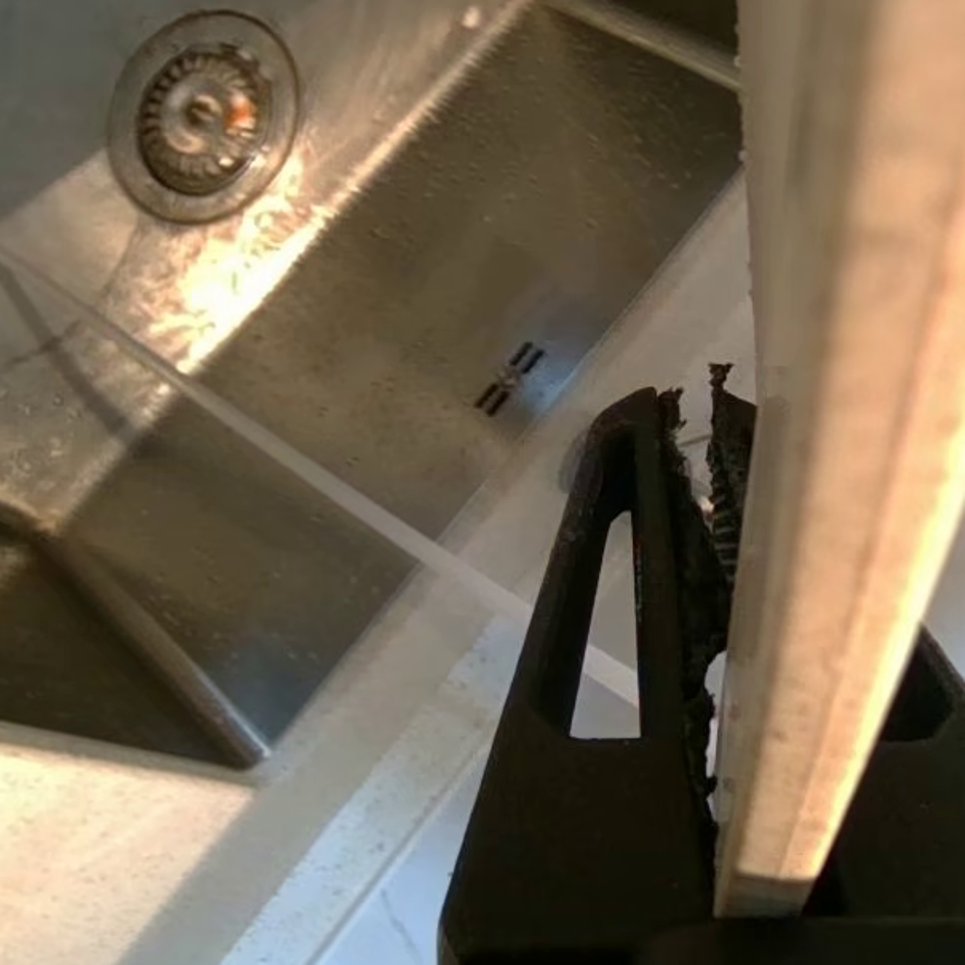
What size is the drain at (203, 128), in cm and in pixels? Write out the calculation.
Physical size ~ 11.1 cm
Endpoints: (203, 13), (203, 221)
Apparent size = 221 - 13 = 208 px
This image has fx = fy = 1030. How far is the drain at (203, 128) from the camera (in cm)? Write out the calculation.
Distance = focal length * physical size / apparent size = 1030 * 11.1 / 208 = 55.0 cm
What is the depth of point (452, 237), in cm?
63.1
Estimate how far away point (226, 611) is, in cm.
56.6
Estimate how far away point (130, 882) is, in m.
0.46
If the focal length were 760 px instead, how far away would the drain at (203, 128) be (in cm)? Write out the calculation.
Distance = focal length * physical size / apparent size = 760 * 11.1 / 208 = 40.6 cm
